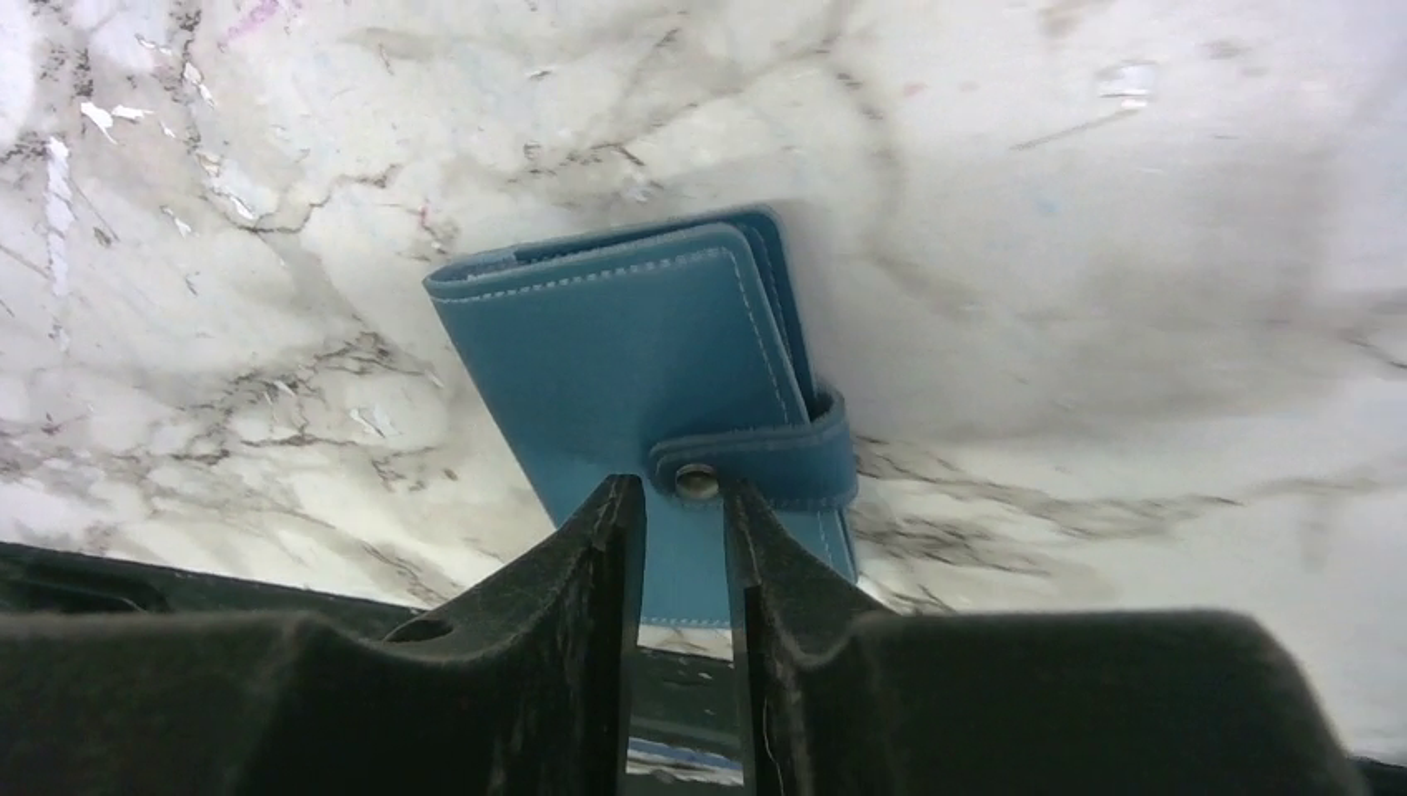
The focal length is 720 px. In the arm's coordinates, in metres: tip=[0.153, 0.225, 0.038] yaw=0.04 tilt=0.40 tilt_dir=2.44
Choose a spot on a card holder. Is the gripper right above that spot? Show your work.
Card holder: pixel (628, 339)
Going straight down, the gripper lands at: (685, 487)
Error right in the picture ≈ -0.011 m
Error up in the picture ≈ 0.033 m
Picture right, in the arm's axes = (cos(yaw), sin(yaw)) = (cos(0.04), sin(0.04)) = (0.999, 0.040)
Picture up, in the arm's axes = (-sin(yaw), cos(yaw)) = (-0.040, 0.999)
Move = error right × picture right + error up × picture up = -0.011 × (0.999, 0.040) + 0.033 × (-0.040, 0.999) = (-0.012, 0.033) m
Target = tip + move = (0.153, 0.225) + (-0.012, 0.033) = (0.141, 0.258) m
Length of the move = √((-0.012)² + 0.033²) = 0.035 m
Lined up (within 0.02 m)? 0.035 ≥ 0.02, so no
